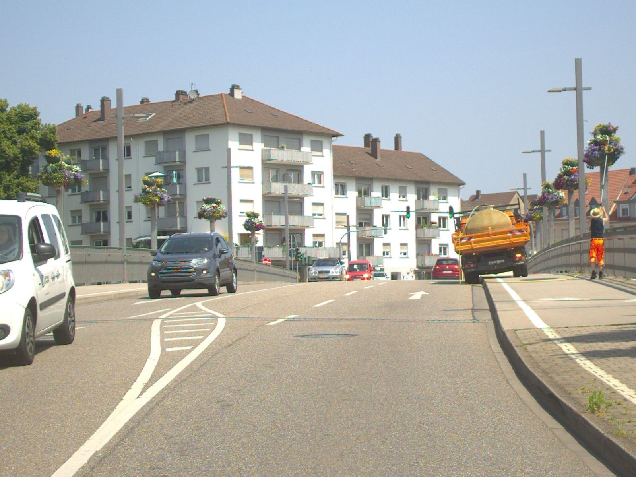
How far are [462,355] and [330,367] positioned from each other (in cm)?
182

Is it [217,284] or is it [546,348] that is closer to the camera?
[546,348]

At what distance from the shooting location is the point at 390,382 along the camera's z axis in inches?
485

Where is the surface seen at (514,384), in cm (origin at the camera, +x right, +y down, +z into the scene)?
(180, 132, 1240)

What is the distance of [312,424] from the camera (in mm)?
9967

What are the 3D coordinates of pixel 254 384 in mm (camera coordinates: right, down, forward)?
(-571, 1292, 12177)

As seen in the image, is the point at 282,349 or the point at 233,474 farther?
the point at 282,349

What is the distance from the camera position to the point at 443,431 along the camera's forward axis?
31.4ft

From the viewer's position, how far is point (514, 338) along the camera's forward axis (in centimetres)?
1678

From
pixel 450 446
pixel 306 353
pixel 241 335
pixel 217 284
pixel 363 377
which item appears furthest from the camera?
pixel 217 284

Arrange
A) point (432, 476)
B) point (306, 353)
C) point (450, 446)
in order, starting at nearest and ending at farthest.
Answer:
point (432, 476), point (450, 446), point (306, 353)

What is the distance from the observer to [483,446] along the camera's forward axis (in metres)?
8.93

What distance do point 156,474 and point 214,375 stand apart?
480 cm

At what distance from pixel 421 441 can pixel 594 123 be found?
120 ft

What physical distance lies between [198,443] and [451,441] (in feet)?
5.56

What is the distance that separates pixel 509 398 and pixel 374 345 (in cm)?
464

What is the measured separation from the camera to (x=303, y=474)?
7975mm

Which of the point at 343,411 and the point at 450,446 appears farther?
the point at 343,411

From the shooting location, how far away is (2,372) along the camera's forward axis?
13.6 metres

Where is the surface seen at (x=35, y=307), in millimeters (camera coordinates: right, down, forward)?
(-2950, 711, 14283)

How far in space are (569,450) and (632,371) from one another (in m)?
3.21

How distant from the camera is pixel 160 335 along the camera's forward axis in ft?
58.6

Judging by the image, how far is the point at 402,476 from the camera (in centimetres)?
786
